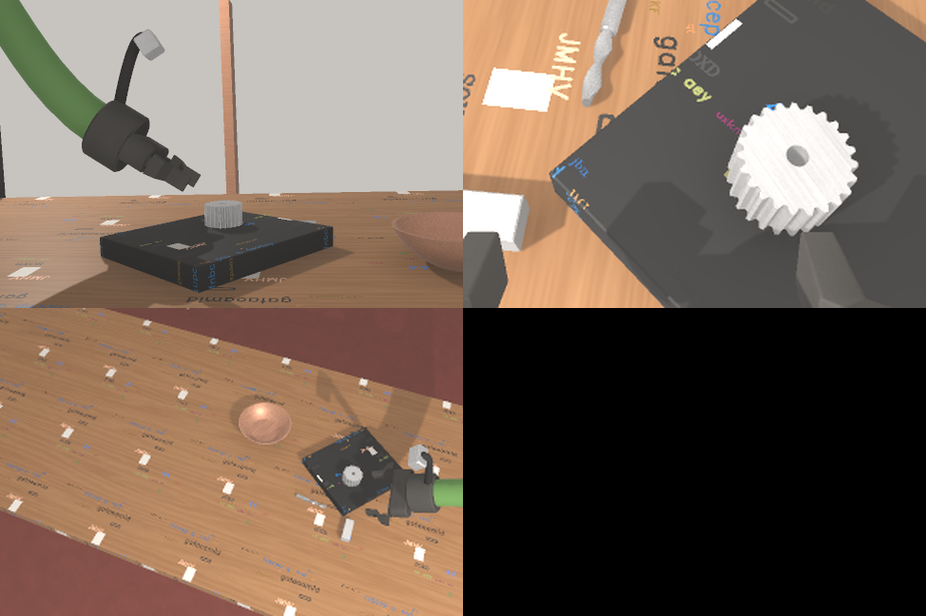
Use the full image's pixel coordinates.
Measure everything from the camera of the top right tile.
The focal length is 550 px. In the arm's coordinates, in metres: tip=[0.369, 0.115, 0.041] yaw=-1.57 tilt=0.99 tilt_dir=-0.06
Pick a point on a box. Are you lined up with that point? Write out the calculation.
Box: pixel (906, 228)
Spot straight below the gripper: (644, 299)
Error right in the image ~ 0.093 m
Error up in the image ~ 0.022 m
Image right, in the arm's axes = (cos(yaw), sin(yaw)) = (cos(-1.57), sin(-1.57)) = (0.001, -1.000)
Image up, in the arm's axes = (-sin(yaw), cos(yaw)) = (1.000, 0.001)
Move = error right * image right + error up * image up = 0.093 * (0.001, -1.000) + 0.022 * (1.000, 0.001) = (0.022, -0.093) m
Goal = tip + move = (0.369, 0.115) + (0.022, -0.093) = (0.391, 0.022) m
Length of the move = sqrt(0.022**2 + (-0.093)**2) = 0.096 m
Lined up (within 0.02 m)? 0.096 >= 0.02, so no
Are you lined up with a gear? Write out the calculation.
Gear: pixel (785, 182)
Spot straight below the gripper: (644, 299)
Error right in the image ~ 0.044 m
Error up in the image ~ 0.029 m
Image right, in the arm's axes = (cos(yaw), sin(yaw)) = (cos(-1.57), sin(-1.57)) = (0.001, -1.000)
Image up, in the arm's axes = (-sin(yaw), cos(yaw)) = (1.000, 0.001)
Move = error right * image right + error up * image up = 0.044 * (0.001, -1.000) + 0.029 * (1.000, 0.001) = (0.029, -0.044) m
Goal = tip + move = (0.369, 0.115) + (0.029, -0.044) = (0.398, 0.071) m
Length of the move = sqrt(0.029**2 + (-0.044)**2) = 0.053 m
Lined up (within 0.02 m)? 0.053 >= 0.02, so no
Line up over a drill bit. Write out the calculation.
Drill bit: pixel (605, 39)
Spot straight below the gripper: (644, 299)
Error right in the image ~ -0.020 m
Error up in the image ~ 0.109 m
Image right, in the arm's axes = (cos(yaw), sin(yaw)) = (cos(-1.57), sin(-1.57)) = (0.001, -1.000)
Image up, in the arm's axes = (-sin(yaw), cos(yaw)) = (1.000, 0.001)
Move = error right * image right + error up * image up = -0.020 * (0.001, -1.000) + 0.109 * (1.000, 0.001) = (0.109, 0.020) m
Goal = tip + move = (0.369, 0.115) + (0.109, 0.020) = (0.478, 0.135) m
Length of the move = sqrt(0.109**2 + 0.020**2) = 0.111 m
Lined up before the move (within 0.02 m)? 0.111 >= 0.02, so no
